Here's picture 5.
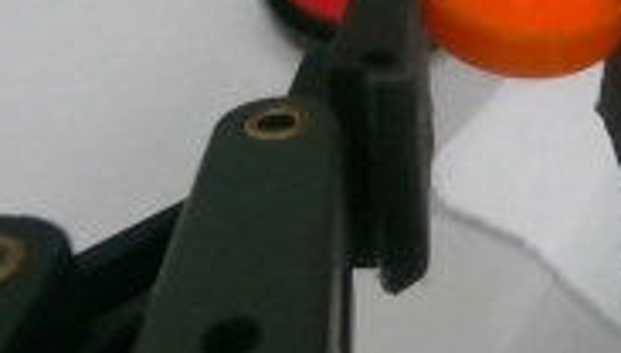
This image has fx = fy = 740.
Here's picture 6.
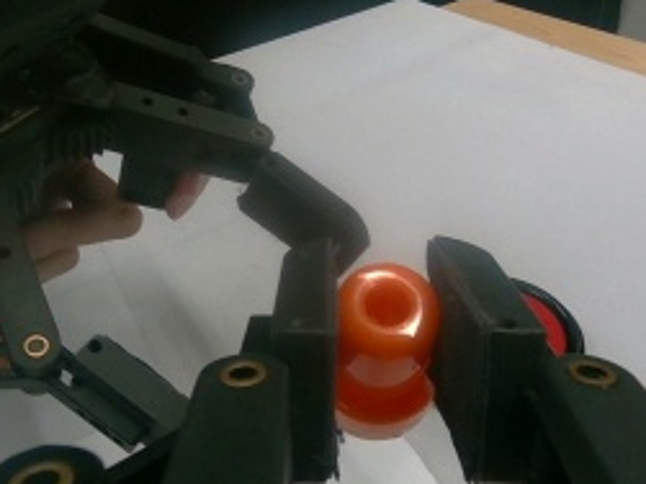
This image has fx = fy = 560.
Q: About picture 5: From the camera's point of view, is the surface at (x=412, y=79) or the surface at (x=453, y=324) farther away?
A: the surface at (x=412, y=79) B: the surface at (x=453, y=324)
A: B
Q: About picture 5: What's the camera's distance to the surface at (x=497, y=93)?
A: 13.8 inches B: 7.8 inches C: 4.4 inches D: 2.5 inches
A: B
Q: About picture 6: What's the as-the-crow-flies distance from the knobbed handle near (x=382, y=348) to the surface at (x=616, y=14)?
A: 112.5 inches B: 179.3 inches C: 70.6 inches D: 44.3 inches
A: C
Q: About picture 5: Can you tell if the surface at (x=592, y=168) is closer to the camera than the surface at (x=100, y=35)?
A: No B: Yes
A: B
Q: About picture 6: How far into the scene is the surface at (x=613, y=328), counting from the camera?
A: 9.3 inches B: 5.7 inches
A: A
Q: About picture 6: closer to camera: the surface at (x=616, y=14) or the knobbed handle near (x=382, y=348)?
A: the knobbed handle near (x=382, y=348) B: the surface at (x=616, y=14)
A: A
